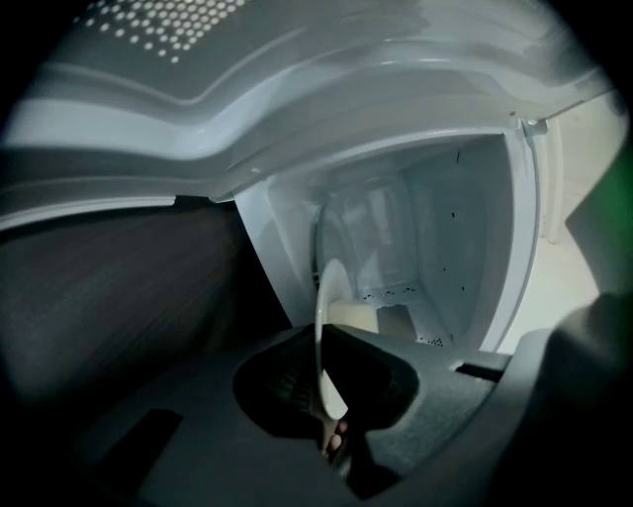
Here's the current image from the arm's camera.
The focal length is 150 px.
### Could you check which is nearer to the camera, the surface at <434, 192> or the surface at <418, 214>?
The nearer one is the surface at <434, 192>.

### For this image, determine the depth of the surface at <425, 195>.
I'd say 22.7 cm.

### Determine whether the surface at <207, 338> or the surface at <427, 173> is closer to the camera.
The surface at <207, 338> is in front.

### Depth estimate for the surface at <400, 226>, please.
I'd estimate 33.3 cm.

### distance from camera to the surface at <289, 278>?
Roughly 12.4 cm.

